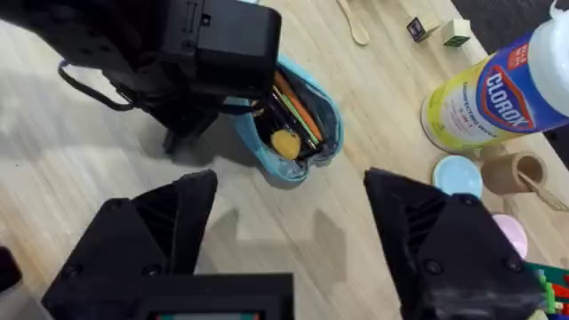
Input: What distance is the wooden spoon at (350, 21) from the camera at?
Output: 0.505 meters.
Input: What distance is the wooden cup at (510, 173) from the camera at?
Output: 0.452 meters.
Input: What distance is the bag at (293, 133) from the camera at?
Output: 0.427 meters.
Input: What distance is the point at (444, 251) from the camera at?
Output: 0.111 meters.
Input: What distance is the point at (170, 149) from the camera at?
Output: 0.423 meters.
